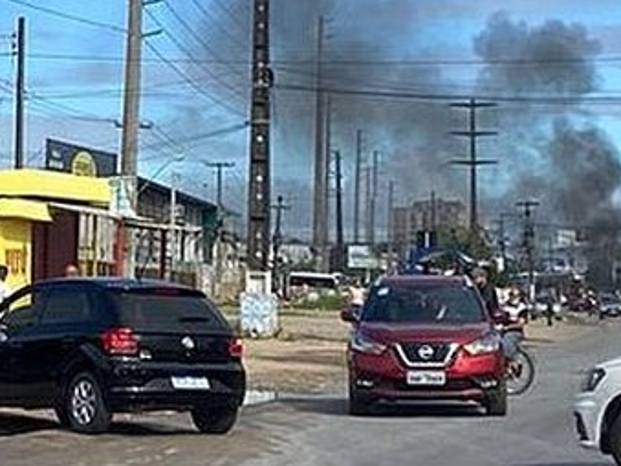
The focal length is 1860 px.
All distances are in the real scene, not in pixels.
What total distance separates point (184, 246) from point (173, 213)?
6165 millimetres

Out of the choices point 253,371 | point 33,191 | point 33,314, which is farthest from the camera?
point 33,191

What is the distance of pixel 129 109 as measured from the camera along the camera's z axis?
36185 millimetres

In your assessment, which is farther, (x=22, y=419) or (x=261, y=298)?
(x=261, y=298)

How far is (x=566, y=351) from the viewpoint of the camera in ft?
157

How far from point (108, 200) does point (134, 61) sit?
112 inches

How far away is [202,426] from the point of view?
19.4 metres

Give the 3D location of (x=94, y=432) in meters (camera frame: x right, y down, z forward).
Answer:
(-2.11, 1.94, 18.31)

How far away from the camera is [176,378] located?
1835cm

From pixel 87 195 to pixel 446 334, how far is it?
18.6 m

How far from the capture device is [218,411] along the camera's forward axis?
1913 cm

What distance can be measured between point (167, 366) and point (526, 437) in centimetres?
377

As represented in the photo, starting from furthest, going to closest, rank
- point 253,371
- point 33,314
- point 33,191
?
point 33,191 → point 253,371 → point 33,314

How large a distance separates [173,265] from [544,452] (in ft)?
155

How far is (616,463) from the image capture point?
15192 mm

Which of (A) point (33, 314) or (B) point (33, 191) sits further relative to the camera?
(B) point (33, 191)

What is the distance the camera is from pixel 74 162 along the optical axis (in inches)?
2521

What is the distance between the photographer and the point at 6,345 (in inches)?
761

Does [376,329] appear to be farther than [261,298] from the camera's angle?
No

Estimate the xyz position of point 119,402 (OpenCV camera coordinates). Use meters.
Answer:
(-1.83, 1.63, 18.02)

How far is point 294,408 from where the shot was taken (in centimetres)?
2393

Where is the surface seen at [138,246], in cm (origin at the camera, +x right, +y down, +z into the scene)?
(-470, 39, 5151)

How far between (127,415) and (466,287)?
5.42m
